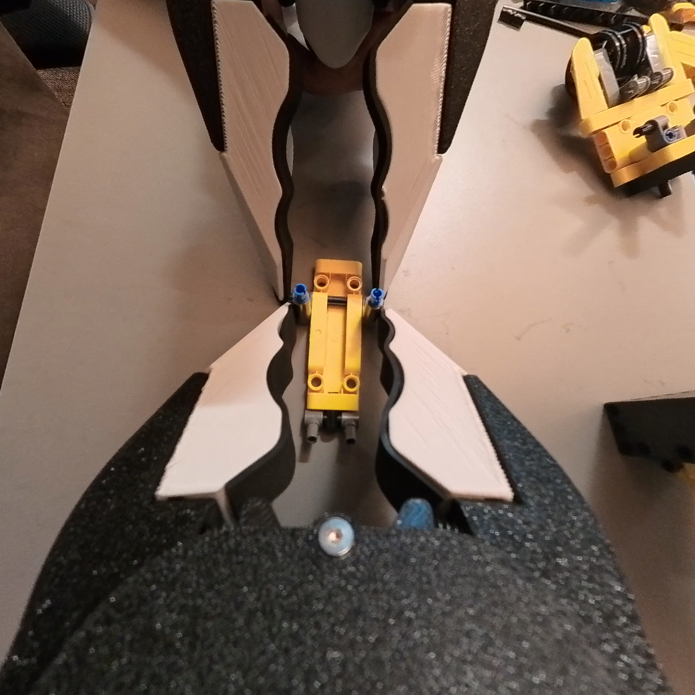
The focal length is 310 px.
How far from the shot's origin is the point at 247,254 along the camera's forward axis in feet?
0.520

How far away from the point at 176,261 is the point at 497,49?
0.238m

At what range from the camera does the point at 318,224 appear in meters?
0.164

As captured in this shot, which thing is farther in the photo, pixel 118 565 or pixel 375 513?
pixel 375 513

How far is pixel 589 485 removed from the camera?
0.146m

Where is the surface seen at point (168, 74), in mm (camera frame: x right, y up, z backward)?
(-106, 162, -177)

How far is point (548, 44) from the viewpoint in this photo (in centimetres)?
19.7

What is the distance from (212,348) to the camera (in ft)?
0.486

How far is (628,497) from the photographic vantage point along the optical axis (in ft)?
0.479

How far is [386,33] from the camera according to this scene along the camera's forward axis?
0.097 m

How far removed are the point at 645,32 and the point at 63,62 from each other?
0.436 metres

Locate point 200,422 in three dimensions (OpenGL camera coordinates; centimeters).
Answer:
(-3.7, -1.8, -7.7)

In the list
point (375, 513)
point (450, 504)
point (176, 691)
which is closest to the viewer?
point (176, 691)

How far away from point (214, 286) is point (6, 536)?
0.134 meters

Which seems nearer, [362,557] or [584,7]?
[362,557]

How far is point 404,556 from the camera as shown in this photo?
51mm

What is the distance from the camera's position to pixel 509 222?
17.1 cm

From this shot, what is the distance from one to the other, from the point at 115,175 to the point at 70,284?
0.064 meters

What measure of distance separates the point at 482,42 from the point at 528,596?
0.147 metres

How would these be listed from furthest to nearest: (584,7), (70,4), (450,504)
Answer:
(70,4) → (584,7) → (450,504)

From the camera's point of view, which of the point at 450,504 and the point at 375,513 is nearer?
the point at 450,504

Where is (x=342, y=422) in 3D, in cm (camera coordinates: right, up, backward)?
(-0.2, -3.3, -13.9)

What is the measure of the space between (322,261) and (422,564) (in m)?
0.131
